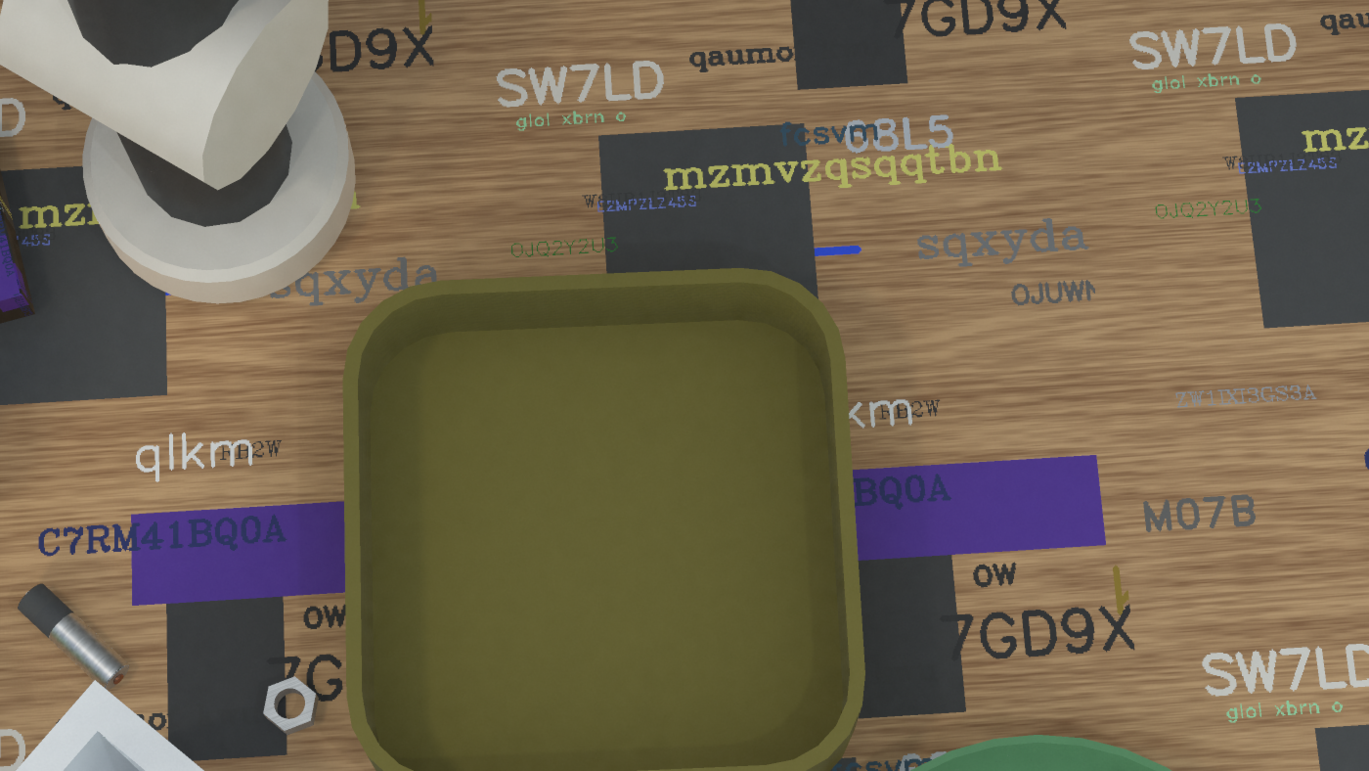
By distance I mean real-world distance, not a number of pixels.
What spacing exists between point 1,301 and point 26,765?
0.765 ft

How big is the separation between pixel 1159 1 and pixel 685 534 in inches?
12.38

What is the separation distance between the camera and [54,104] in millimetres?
1272

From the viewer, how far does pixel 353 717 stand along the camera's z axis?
1.143 m

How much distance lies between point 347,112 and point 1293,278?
407mm

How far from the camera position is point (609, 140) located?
4.160 ft

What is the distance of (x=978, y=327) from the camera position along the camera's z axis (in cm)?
124.4

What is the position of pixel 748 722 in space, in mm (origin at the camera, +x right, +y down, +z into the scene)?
(26, 135, 1192)

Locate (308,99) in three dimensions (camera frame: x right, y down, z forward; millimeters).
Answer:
(-156, -119, 1236)

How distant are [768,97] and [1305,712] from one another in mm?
342

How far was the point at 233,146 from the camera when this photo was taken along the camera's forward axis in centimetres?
110.2

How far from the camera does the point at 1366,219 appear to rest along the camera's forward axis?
1.258m

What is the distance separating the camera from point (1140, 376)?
1.238 meters

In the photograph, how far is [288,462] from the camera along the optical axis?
122.7 centimetres
